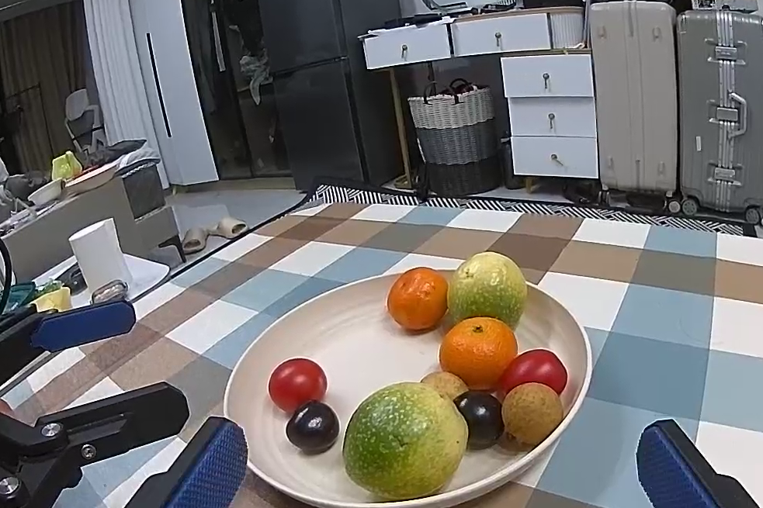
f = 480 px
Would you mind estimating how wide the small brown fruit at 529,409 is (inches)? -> Best guess: 1.1 in.
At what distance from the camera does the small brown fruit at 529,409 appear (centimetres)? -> 19.3 cm or so.
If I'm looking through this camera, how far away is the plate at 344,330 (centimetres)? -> Depth: 32.0 cm.
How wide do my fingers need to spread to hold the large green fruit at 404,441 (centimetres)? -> Looks like 4.6 cm.
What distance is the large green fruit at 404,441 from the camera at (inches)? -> Roughly 6.8 in.
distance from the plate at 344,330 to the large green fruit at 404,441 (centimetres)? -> I'd say 16.0 cm.
